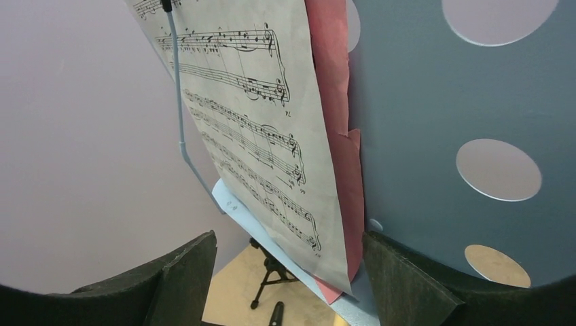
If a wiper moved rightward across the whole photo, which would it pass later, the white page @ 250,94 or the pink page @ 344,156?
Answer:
The pink page.
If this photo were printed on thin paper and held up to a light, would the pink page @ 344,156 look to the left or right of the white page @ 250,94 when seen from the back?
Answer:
Left.
